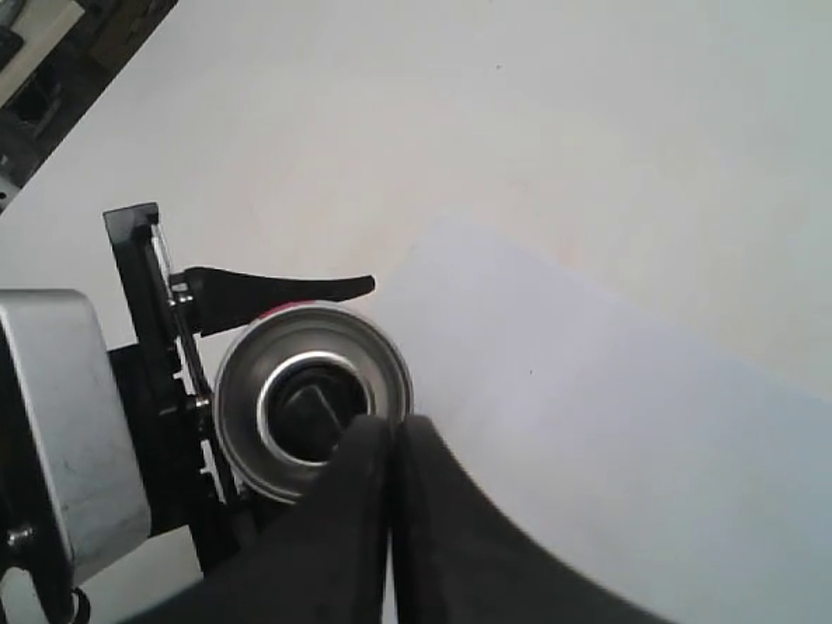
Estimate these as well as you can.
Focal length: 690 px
In the direction the gripper is pointing, how far off is the paper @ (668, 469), in millimetres?
~138 mm
In which direction and by how much should the end effector translate sideways to align with the paper, in millimetres?
right: 115 mm
